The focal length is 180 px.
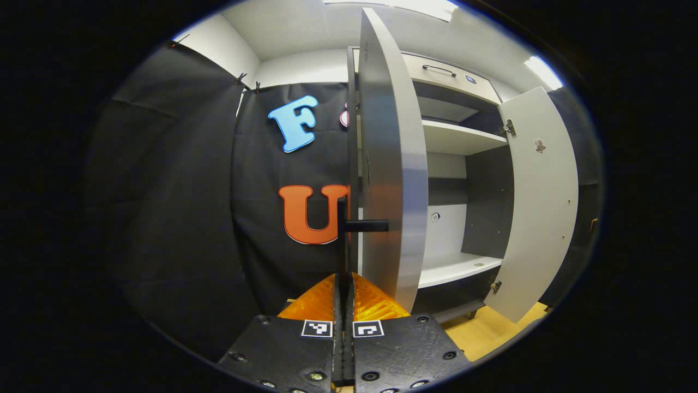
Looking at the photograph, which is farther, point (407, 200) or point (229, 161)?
point (229, 161)

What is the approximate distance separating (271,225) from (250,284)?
40.8 centimetres

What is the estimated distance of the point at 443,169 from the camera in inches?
21.73

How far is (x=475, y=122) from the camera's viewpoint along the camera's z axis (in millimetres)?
425

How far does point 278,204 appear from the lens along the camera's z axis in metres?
0.722

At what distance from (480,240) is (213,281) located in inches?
42.86

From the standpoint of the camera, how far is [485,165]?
437mm

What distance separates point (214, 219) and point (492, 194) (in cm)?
106.6

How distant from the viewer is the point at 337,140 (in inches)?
28.67

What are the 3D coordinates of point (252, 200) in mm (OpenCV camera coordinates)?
(-426, 2, 711)

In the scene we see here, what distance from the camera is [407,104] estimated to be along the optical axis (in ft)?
0.328

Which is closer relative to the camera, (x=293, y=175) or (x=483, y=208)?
(x=483, y=208)

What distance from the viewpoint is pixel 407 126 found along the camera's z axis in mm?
101

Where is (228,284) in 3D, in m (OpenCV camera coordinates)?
(-0.573, 0.464, 0.606)

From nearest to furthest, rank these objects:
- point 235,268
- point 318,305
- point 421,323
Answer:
point 421,323 < point 318,305 < point 235,268

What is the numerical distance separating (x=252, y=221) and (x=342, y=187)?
0.449 metres

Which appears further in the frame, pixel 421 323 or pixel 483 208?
pixel 483 208

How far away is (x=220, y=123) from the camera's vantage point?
0.583 meters

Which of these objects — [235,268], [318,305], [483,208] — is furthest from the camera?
[235,268]

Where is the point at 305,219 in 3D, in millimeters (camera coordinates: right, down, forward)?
(-177, 94, 724)

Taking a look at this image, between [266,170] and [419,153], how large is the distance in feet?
2.453

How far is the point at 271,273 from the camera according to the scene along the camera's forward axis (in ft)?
2.368

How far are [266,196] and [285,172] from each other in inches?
5.70
